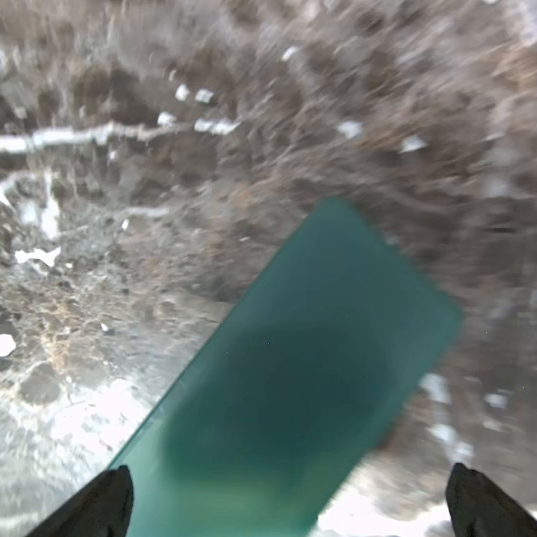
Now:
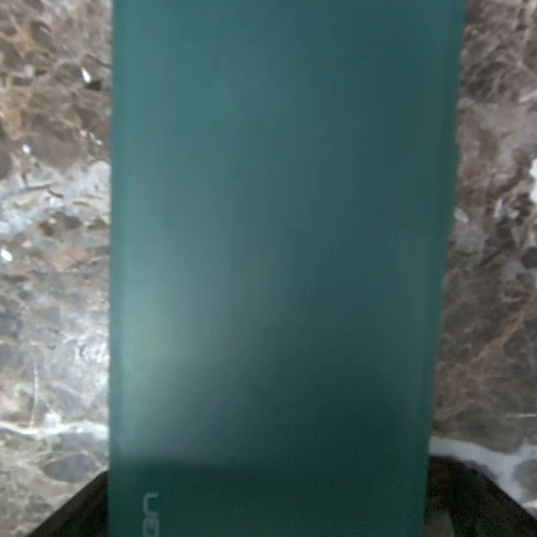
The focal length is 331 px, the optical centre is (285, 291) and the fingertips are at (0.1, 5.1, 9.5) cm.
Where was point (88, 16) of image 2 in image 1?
[102, 291]
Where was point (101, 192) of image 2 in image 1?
[120, 398]
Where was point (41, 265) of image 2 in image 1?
[84, 452]
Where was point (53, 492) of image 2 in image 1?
out of view
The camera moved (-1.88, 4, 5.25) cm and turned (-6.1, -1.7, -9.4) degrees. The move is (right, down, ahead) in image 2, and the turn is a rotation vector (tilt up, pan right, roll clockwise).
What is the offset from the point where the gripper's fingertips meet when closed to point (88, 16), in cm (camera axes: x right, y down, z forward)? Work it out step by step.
Same point in image 1: (102, 291)
Lens distortion: small, but non-square pixels can throw off triangulation
Depth ≈ 8.5 cm
Right of the camera ≈ -5.1 cm
Down from the camera ≈ -6.6 cm
From the fingertips = (right, down, depth) - fingertips = (-5.1, -6.6, 8.5) - (0.1, 5.1, 9.5) = (-5.2, -11.7, -1.0) cm
Would closing now pinch that exact spot? no
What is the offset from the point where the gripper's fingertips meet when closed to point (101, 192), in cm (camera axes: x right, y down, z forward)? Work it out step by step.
Same point in image 1: (120, 398)
Lens distortion: small, but non-square pixels can throw off triangulation
Depth ≈ 8.9 cm
Right of the camera ≈ -5.0 cm
Down from the camera ≈ -2.5 cm
From the fingertips = (right, down, depth) - fingertips = (-5.0, -2.5, 8.9) - (0.1, 5.1, 9.5) = (-5.1, -7.6, -0.6) cm
Would closing now pinch that exact spot? no
